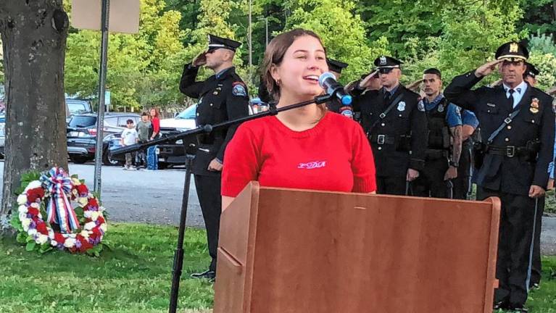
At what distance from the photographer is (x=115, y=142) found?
25578mm

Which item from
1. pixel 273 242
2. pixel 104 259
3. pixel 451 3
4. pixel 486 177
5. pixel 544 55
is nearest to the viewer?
pixel 273 242

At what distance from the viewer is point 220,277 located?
2822 mm

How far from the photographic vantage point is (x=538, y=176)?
6.10 meters

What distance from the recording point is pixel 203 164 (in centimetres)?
689

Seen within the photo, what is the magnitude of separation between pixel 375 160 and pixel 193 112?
19.1 metres

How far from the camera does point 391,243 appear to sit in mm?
2340

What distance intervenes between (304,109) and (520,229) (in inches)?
146

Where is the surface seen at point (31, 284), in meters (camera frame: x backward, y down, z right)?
(-6.42, 1.04, -2.00)

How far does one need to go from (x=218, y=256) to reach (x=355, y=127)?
0.75 m

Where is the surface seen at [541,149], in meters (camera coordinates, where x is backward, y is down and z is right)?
(-6.16, -0.05, 2.05)

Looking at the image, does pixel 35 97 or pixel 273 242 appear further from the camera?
pixel 35 97

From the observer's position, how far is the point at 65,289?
6.31m

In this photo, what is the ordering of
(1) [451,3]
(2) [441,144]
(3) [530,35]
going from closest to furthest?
(2) [441,144]
(1) [451,3]
(3) [530,35]

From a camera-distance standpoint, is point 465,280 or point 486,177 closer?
point 465,280

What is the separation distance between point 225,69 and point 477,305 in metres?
4.78

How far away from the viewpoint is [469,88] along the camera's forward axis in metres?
6.54

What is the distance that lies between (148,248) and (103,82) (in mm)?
2044

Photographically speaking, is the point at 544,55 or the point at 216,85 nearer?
the point at 216,85

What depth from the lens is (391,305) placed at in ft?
7.70

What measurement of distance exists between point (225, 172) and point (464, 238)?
104 centimetres

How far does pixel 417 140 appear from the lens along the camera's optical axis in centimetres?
823

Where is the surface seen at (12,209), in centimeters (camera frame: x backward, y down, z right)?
(-806, 54, -271)
